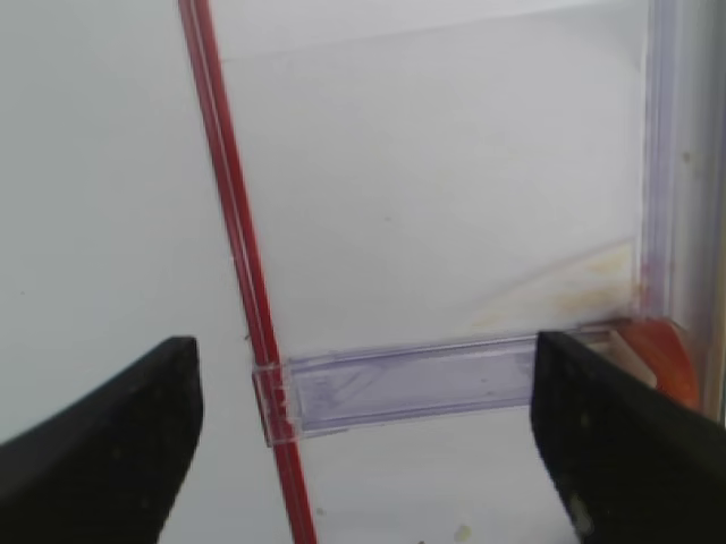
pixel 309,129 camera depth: 21.2 cm
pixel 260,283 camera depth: 23.3 cm
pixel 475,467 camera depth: 26.3 cm
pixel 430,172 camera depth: 21.7 cm
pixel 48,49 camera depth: 20.4 cm
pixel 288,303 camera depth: 23.6 cm
